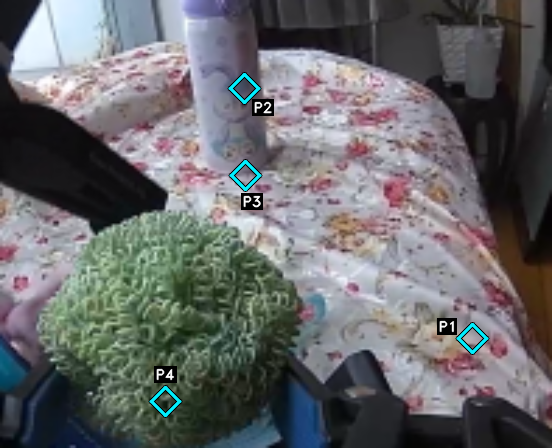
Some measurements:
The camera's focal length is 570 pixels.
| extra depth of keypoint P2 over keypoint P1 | 7 inches |
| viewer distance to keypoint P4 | 4 inches |
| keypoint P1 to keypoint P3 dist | 10 inches |
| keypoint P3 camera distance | 20 inches |
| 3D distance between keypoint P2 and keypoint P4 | 16 inches |
